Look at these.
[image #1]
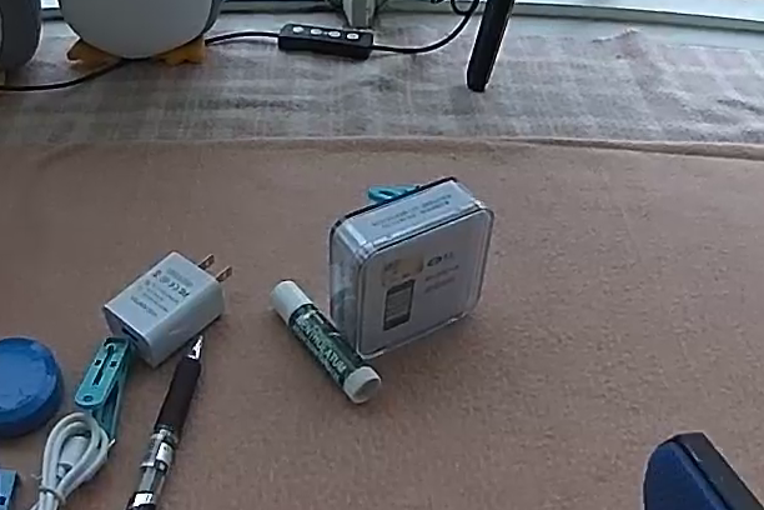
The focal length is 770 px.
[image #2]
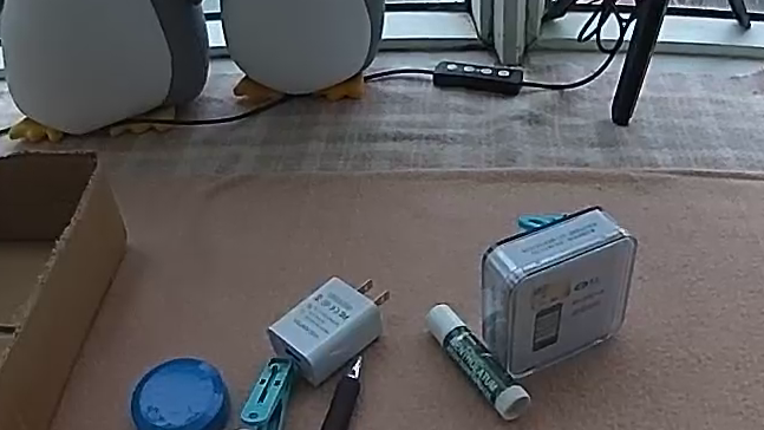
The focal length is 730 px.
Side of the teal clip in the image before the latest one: left.
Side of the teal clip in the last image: left.
